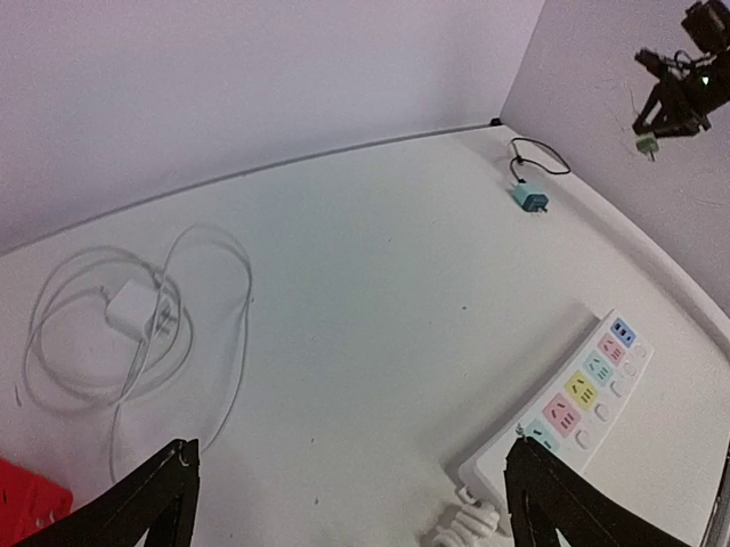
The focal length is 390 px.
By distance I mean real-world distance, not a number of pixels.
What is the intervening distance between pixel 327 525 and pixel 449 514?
9.3 centimetres

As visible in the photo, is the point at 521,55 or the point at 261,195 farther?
the point at 521,55

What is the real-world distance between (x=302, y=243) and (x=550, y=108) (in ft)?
2.235

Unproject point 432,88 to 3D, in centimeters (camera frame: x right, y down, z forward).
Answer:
(14.3, -32.3, 64.4)

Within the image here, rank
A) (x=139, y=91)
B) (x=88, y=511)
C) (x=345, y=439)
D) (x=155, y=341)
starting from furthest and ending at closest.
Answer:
(x=139, y=91) > (x=155, y=341) > (x=345, y=439) > (x=88, y=511)

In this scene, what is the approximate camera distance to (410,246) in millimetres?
448

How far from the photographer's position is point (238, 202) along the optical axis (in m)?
0.445

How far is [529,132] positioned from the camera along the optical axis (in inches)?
32.01

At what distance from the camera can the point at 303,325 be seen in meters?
0.346

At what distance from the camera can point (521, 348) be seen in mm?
372

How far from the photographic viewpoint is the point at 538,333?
39.1 cm

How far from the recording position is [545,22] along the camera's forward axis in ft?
2.181

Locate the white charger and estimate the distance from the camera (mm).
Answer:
(131, 308), 287 mm

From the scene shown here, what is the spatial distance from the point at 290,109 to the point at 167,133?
17.1 cm

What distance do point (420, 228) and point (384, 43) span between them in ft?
0.932

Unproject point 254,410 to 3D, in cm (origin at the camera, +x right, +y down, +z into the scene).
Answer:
(-7.7, 11.2, 28.1)

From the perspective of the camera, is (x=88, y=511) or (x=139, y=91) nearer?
(x=88, y=511)

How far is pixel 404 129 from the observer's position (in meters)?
0.676
